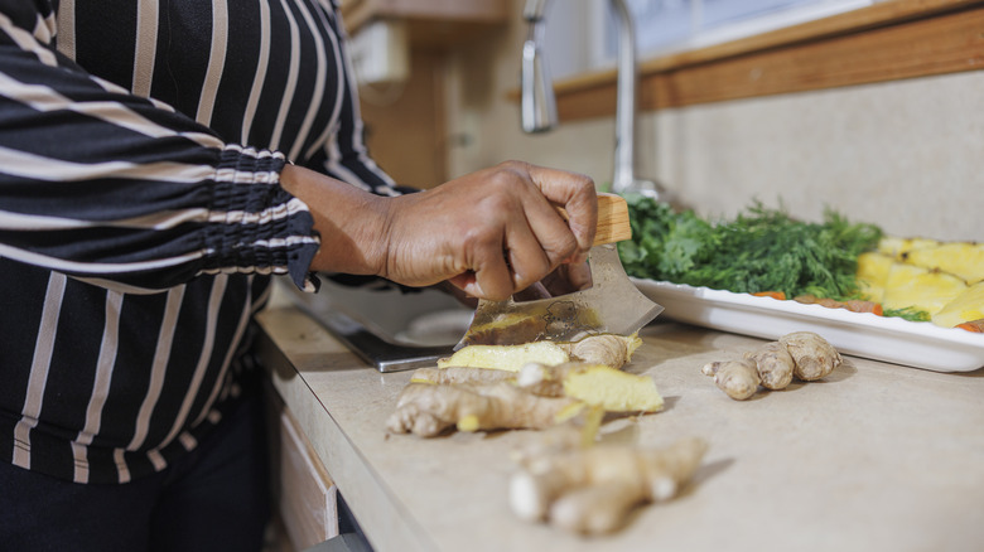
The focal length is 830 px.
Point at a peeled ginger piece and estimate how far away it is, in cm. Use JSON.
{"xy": [507, 356], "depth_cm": 50.5}
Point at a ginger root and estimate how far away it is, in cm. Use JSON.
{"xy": [522, 386], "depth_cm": 43.5}
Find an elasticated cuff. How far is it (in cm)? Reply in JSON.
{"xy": [259, 219], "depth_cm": 43.4}
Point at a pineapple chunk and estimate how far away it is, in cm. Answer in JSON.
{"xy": [920, 287], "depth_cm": 60.3}
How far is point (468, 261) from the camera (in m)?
0.47
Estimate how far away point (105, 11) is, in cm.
50.8
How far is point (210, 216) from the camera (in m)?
0.42
